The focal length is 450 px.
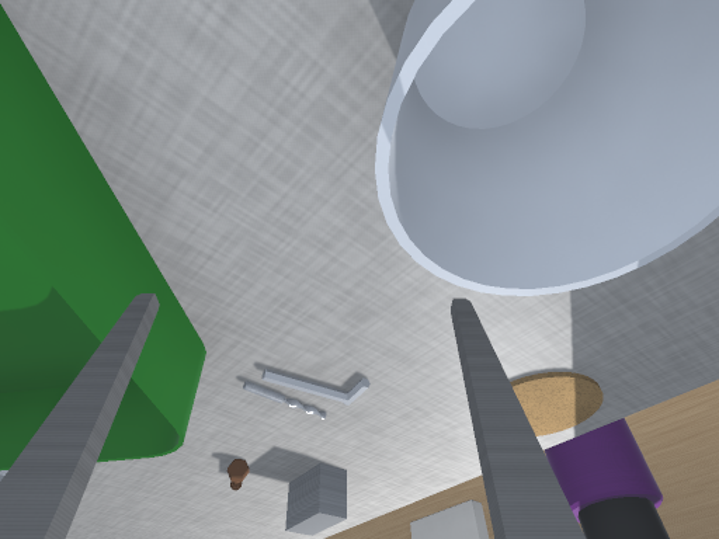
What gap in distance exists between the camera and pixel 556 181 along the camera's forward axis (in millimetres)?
149

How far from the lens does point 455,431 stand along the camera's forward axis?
355 millimetres

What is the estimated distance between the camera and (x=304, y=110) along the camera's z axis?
169mm

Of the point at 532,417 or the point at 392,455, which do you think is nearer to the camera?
the point at 532,417

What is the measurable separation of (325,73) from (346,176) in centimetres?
4.3

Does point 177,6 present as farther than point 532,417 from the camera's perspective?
No

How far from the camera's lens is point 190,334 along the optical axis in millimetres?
250

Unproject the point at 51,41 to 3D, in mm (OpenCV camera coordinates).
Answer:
(-103, -76, 150)

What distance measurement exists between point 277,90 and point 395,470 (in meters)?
0.35

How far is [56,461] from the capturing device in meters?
0.08

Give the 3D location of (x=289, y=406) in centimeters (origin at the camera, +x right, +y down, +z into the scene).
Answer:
(-4.8, 9.4, 30.8)

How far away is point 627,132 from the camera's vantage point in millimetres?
136

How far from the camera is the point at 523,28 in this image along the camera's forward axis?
148 mm

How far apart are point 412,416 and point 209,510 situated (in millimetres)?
265

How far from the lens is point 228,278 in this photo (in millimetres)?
229

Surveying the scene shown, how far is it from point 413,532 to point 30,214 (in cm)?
280.8

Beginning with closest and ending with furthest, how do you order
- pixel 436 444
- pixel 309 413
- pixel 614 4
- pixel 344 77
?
1. pixel 614 4
2. pixel 344 77
3. pixel 309 413
4. pixel 436 444
